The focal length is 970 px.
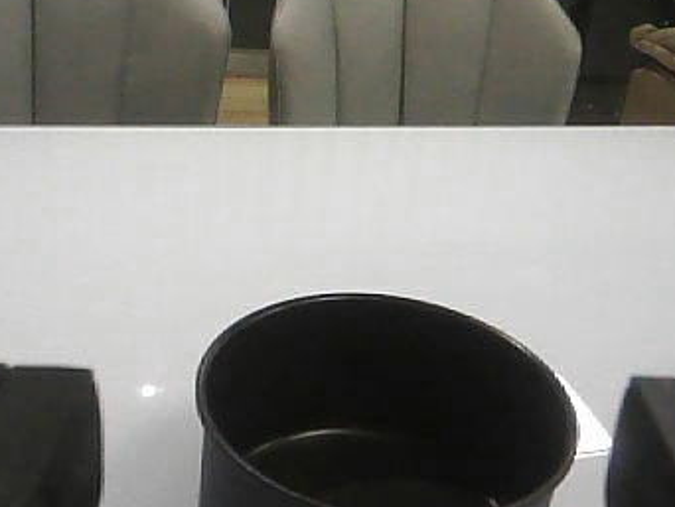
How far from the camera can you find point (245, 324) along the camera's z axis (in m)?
0.48

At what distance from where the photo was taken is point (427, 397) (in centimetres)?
52.1

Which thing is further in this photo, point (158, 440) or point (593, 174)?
point (593, 174)

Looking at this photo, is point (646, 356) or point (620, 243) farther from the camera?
point (620, 243)

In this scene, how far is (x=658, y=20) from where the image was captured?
213.5 cm

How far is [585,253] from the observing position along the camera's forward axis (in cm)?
79.0

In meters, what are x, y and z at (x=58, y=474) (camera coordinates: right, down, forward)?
(-0.027, 0.021, 0.094)

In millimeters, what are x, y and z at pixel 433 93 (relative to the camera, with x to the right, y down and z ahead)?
(147, -245, 1468)

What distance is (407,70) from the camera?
146.2cm

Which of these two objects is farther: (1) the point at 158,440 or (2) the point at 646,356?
(2) the point at 646,356

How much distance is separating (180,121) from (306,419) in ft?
2.83

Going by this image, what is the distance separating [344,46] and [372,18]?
0.203ft

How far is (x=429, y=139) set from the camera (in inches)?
39.16

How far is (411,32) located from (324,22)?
0.17m

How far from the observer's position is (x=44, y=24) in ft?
4.34

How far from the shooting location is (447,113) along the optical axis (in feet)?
4.84

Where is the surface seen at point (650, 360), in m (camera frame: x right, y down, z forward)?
(0.212, 0.072, 0.655)

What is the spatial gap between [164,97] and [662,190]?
69.2cm

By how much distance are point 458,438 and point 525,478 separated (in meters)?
0.05

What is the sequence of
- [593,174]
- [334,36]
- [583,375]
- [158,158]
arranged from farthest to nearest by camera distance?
[334,36] → [593,174] → [158,158] → [583,375]

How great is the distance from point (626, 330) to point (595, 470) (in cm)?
17.0

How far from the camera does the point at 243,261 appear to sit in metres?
0.71

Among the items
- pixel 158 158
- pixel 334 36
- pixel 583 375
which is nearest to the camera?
pixel 583 375
